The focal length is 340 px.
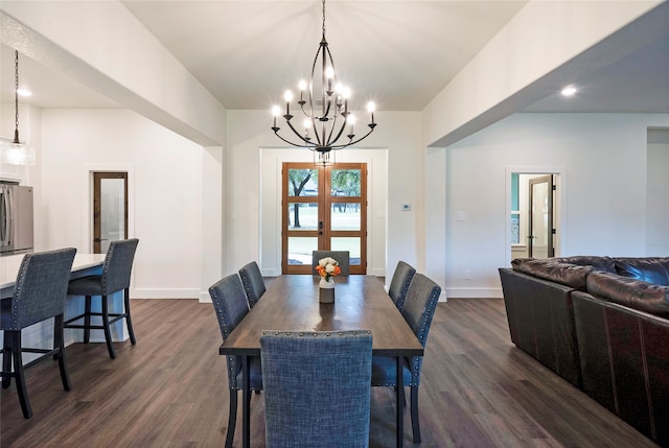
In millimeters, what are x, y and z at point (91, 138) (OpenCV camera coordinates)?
(-3633, -1281, 5055)

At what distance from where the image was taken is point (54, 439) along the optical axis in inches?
78.4

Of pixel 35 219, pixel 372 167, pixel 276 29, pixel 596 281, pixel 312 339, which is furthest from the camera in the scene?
pixel 372 167

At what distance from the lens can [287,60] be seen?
3428 millimetres

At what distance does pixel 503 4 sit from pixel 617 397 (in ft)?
9.23

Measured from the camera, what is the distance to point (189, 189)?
513cm

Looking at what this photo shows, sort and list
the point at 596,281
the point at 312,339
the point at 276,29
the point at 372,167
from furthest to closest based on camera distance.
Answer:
1. the point at 372,167
2. the point at 276,29
3. the point at 596,281
4. the point at 312,339

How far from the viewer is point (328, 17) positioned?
8.83ft

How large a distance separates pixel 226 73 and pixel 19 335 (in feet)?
9.88

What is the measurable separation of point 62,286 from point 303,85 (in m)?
2.35

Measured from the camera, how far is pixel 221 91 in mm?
4348

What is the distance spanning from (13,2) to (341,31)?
213 centimetres

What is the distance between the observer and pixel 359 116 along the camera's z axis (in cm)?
514

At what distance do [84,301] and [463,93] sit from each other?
454cm

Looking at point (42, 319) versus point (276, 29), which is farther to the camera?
point (276, 29)

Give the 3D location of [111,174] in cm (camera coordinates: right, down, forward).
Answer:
(-340, -75, 516)

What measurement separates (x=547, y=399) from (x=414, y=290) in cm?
130

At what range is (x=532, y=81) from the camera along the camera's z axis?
2.45 m

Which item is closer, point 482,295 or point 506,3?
point 506,3

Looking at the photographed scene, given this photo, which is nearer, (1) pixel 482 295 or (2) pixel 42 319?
(2) pixel 42 319

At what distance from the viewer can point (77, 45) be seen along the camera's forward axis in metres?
2.09

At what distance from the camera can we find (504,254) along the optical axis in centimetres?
529

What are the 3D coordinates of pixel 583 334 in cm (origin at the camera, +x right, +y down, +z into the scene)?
(174, 77, 236)
